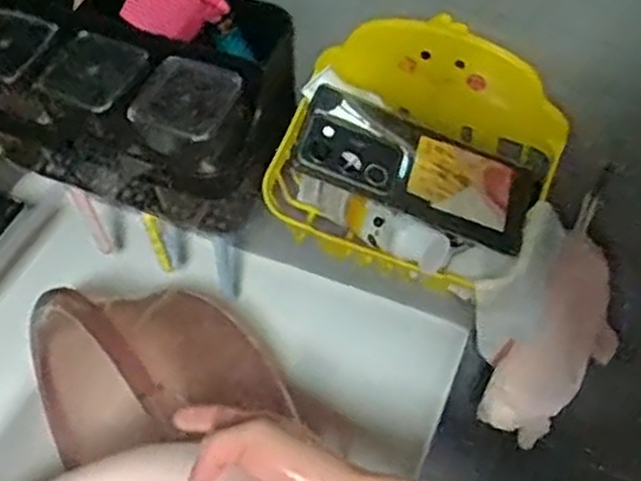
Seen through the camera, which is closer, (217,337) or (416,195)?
(416,195)

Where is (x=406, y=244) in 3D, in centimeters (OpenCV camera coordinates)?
(5.7, 0.2, 51.1)

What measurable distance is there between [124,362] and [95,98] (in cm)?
18.5

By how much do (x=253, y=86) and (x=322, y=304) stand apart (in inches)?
10.77

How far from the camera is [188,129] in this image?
1.630ft

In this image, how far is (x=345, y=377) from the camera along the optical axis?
2.495 feet

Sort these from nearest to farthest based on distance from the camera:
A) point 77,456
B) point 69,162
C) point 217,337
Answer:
point 69,162 → point 217,337 → point 77,456

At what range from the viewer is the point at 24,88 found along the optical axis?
0.537 m

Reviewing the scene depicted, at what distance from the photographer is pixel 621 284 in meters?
0.642

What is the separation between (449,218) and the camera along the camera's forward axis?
1.712 ft

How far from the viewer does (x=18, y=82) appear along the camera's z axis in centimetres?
53.6

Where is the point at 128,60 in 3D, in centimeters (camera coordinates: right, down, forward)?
(-13.1, -12.3, 53.3)

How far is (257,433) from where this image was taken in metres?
0.426

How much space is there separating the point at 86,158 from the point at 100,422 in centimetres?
33.4

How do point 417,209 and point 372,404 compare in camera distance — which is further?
point 372,404

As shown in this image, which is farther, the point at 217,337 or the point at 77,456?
the point at 77,456

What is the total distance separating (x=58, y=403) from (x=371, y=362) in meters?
0.311

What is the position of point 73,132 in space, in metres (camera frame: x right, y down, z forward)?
(-0.173, -0.076, 0.551)

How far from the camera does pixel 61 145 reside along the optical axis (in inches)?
22.47

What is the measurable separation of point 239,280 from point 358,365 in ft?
0.471

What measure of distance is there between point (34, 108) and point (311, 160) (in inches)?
7.93

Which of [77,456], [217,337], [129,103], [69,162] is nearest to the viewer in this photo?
[129,103]

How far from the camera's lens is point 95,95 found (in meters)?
0.521
